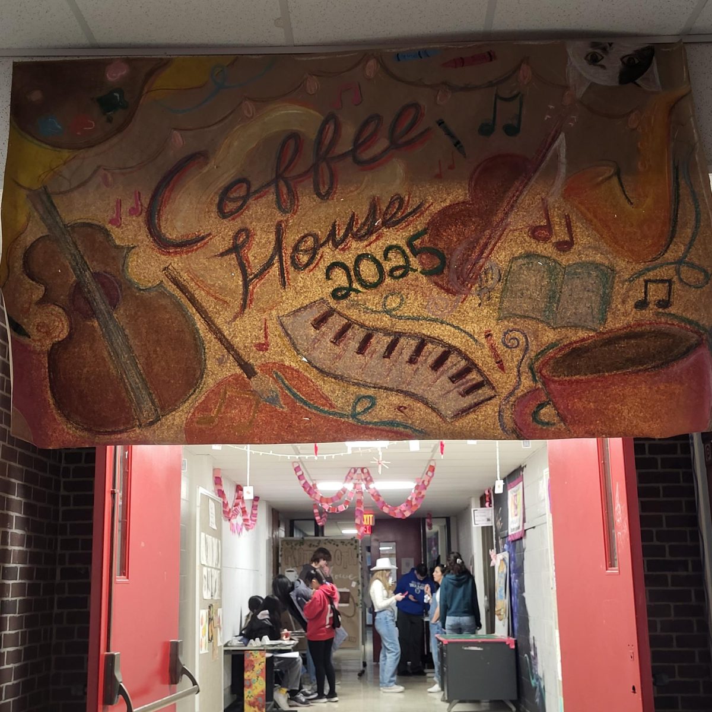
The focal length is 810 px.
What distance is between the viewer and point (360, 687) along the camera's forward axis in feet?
36.9

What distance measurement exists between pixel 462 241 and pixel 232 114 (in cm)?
86

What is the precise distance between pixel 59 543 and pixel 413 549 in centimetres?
1655

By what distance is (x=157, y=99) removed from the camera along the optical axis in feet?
8.77

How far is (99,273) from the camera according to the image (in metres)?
2.58

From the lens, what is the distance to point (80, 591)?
118 inches

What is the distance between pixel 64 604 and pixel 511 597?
8474mm

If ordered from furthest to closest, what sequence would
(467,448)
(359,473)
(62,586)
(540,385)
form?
(359,473) → (467,448) → (62,586) → (540,385)

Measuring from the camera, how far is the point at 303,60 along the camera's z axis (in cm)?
269

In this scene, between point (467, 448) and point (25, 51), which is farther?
point (467, 448)

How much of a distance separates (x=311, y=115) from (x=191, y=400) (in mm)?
1005

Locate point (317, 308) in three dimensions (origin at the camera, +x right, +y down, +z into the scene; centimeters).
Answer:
(-12, -15, 257)

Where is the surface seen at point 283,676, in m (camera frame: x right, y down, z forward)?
(-0.88, 3.87, 9.79)

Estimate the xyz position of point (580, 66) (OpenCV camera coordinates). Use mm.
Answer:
(727, -938, 2623)

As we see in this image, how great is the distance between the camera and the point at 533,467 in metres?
9.44

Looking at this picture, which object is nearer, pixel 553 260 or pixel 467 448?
pixel 553 260

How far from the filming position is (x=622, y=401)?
2.50 m

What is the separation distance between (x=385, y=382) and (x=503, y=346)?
39 cm

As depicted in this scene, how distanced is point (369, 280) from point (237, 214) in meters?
0.48

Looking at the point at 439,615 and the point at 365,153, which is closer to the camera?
the point at 365,153

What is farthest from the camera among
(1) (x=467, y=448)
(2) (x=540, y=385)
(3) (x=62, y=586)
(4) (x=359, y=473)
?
(4) (x=359, y=473)

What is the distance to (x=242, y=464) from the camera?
9.62 m

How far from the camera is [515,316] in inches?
100.0
